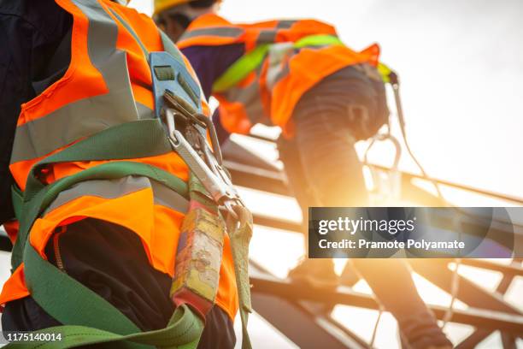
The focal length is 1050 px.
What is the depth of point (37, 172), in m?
1.84
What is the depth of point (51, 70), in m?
1.90
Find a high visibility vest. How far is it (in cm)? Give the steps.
Location: (271, 67)
Edge pixels: (180, 48), (379, 53)
Size in pixels = sqrt((379 - 180)**2 + (53 - 48)**2) = 199 px
Real size ~ 56.0 cm
Distance from the camera = focal length * real size / size in pixels = 1050 * 56.0 / 199 = 295.5 cm
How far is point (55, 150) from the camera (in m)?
1.85
